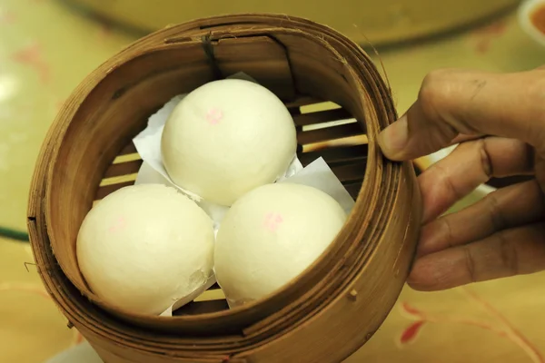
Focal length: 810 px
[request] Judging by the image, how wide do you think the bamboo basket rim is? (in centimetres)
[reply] The bamboo basket rim is approximately 15.3 centimeters in width.
